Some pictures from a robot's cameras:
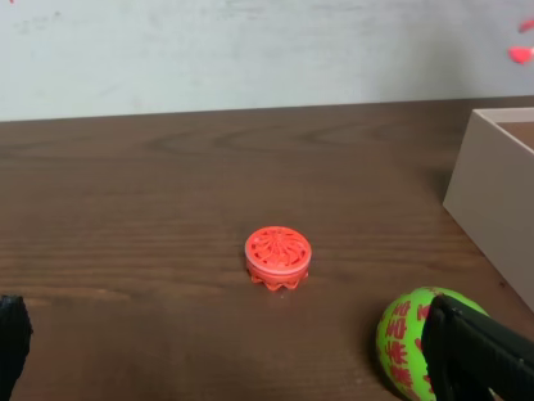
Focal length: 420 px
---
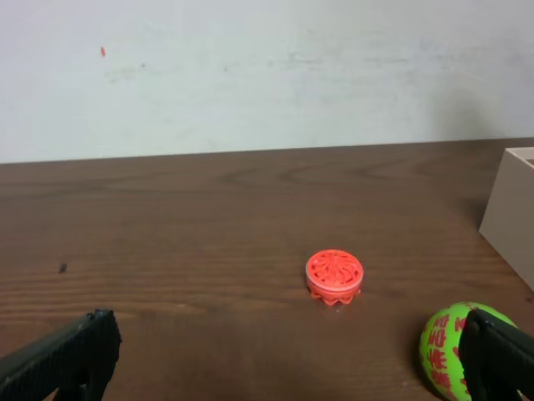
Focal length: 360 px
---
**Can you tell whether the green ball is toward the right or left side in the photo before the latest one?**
Right

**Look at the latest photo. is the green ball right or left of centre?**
Right

